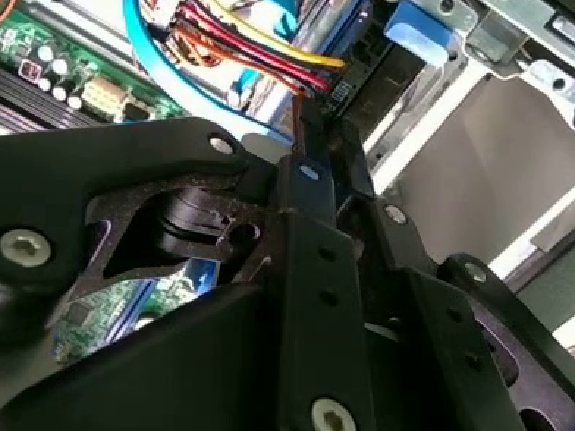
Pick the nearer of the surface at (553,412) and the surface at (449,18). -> surface at (553,412)
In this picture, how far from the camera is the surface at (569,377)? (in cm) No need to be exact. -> 10
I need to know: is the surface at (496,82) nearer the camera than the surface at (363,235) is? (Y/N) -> N
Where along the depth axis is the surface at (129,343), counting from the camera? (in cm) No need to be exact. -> 7
